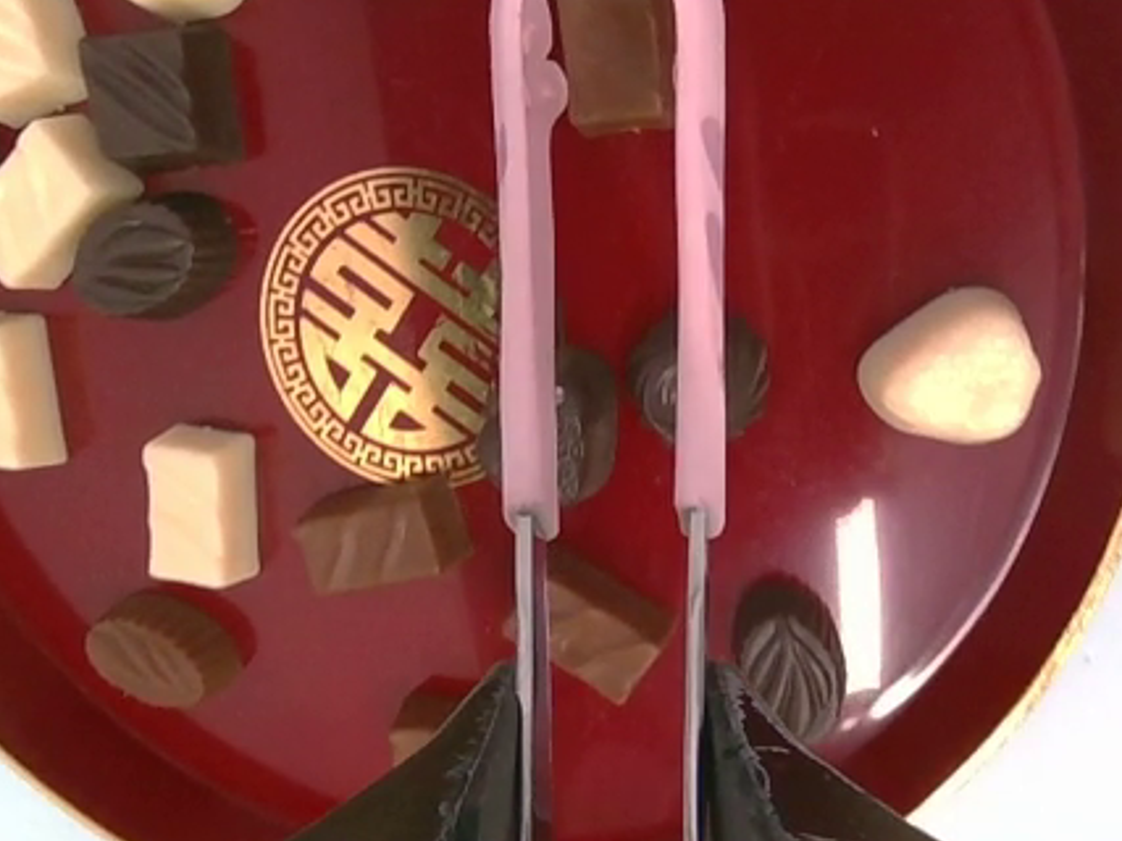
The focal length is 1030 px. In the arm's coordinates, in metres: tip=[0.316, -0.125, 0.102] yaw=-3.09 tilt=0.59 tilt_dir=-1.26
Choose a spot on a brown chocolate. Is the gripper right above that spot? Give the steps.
Brown chocolate: pixel (366, 537)
Where the gripper would land: (688, 517)
Gap right in the picture ≈ -0.069 m
Gap up in the picture ≈ -0.002 m
Picture right, in the arm's axes = (cos(yaw), sin(yaw)) = (cos(-3.09), sin(-3.09)) = (-0.999, -0.052)
Picture up, in the arm's axes = (-sin(yaw), cos(yaw)) = (0.052, -0.999)
Move = gap right × picture right + gap up × picture up = -0.069 × (-0.999, -0.052) + (-0.002) × (0.052, -0.999) = (0.069, 0.006) m
Goal = tip + move = (0.316, -0.125) + (0.069, 0.006) = (0.385, -0.119) m
Distance to move = √(0.069² + 0.006²) = 0.069 m
Lined up (within 0.02 m)? 0.069 ≥ 0.02, so no
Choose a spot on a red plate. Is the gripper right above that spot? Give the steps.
Red plate: pixel (949, 95)
Where the gripper would land: (688, 517)
Gap right in the picture ≈ 0.049 m
Gap up in the picture ≈ 0.086 m
Picture right, in the arm's axes = (cos(yaw), sin(yaw)) = (cos(-3.09), sin(-3.09)) = (-0.999, -0.052)
Picture up, in the arm's axes = (-sin(yaw), cos(yaw)) = (0.052, -0.999)
Move = gap right × picture right + gap up × picture up = 0.049 × (-0.999, -0.052) + 0.086 × (0.052, -0.999) = (-0.044, -0.088) m
Goal = tip + move = (0.316, -0.125) + (-0.044, -0.088) = (0.272, -0.213) m
Distance to move = √((-0.044)² + (-0.088)²) = 0.098 m
Lined up (within 0.02 m)? 0.098 ≥ 0.02, so no
